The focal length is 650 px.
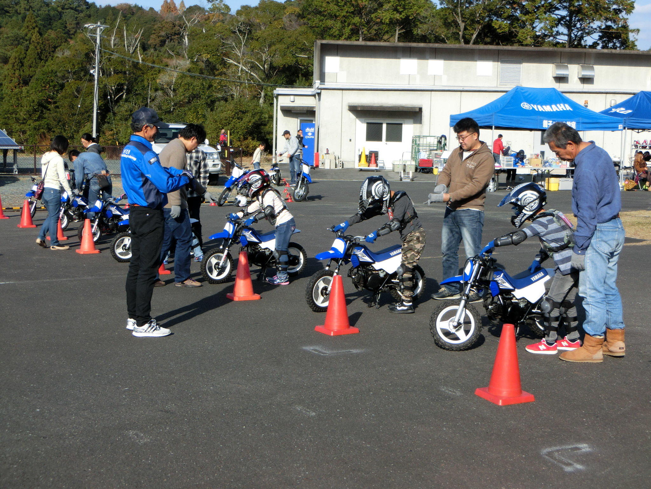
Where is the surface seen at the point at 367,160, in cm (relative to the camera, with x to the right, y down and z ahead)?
(233, -460, 3541)

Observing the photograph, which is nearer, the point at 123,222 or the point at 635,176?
the point at 123,222

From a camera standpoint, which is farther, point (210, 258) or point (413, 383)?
point (210, 258)

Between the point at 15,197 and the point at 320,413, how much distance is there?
18.3 m

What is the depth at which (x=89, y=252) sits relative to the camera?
11.1 meters

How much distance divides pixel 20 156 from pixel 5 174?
1081 cm

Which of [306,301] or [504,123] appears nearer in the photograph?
[306,301]

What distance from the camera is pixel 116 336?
251 inches

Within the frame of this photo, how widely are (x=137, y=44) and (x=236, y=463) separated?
64.4 metres

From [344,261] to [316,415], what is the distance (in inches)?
113

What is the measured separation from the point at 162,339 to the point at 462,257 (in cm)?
598

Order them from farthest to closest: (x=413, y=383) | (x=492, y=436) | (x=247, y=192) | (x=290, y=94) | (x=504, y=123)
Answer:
(x=290, y=94) → (x=504, y=123) → (x=247, y=192) → (x=413, y=383) → (x=492, y=436)

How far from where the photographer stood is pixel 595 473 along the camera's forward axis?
148 inches

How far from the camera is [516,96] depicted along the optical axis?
80.9 feet

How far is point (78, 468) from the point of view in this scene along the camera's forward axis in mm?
3725

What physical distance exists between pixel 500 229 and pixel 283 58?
139 feet

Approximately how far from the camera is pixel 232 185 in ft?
29.1

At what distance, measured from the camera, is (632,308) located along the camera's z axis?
7.64 m

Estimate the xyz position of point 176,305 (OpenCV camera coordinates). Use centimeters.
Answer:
(-177, 72, 767)

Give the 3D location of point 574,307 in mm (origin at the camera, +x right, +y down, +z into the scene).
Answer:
(2317, 584, 6004)

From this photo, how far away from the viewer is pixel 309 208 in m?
17.9

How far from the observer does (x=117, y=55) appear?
166 ft

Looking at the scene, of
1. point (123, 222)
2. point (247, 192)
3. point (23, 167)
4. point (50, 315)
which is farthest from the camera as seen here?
point (23, 167)
